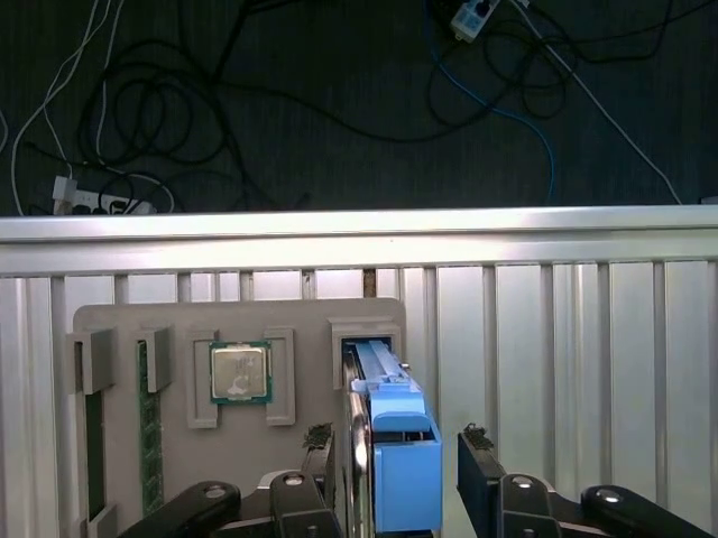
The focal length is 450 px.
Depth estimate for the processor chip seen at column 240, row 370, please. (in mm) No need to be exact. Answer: Estimated at 265 mm.
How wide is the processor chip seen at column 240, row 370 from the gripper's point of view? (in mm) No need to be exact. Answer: About 35 mm, judging by the image.
